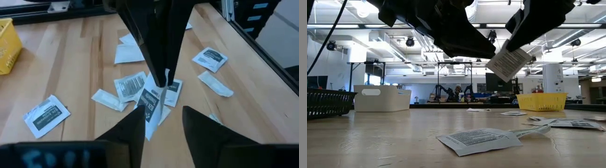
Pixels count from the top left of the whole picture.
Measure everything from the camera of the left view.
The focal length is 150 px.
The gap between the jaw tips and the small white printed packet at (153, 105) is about 1.2 cm.
